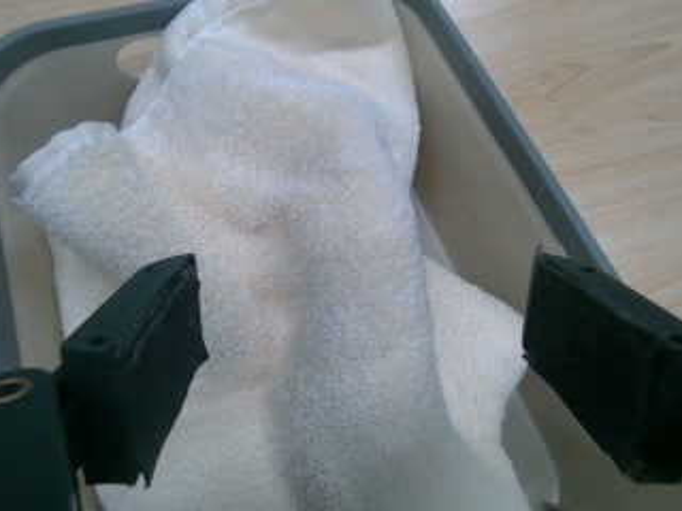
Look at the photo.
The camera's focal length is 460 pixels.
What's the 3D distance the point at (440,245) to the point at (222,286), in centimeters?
About 13.9 cm.
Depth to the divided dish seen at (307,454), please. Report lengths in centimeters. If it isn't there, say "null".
null
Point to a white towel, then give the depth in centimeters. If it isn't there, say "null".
(290,265), 15.1 cm
